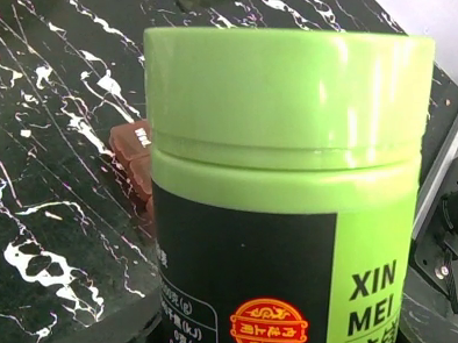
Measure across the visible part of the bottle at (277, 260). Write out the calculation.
Real span ~ 4.5 cm
Endpoints: (159, 260), (406, 260)
Apparent span = 406 - 159 = 247 px
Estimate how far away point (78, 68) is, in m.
0.357
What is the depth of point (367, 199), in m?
0.070
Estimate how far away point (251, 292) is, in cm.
7.2
